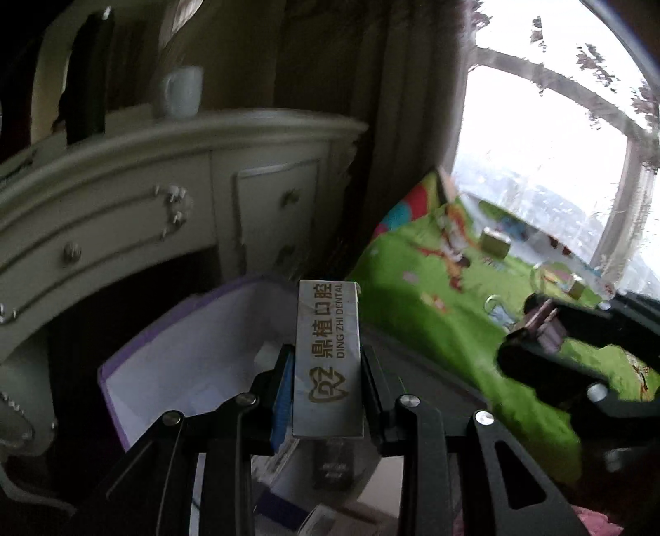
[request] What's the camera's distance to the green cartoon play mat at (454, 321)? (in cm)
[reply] I'd estimate 26.5 centimetres.
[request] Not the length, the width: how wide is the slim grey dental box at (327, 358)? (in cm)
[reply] 2.9 centimetres, roughly.
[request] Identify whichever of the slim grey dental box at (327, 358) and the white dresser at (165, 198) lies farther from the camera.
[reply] the white dresser
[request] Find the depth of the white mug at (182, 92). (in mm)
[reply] I'd estimate 252 millimetres.
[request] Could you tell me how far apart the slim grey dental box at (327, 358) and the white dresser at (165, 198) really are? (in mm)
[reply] My estimate is 320 millimetres.
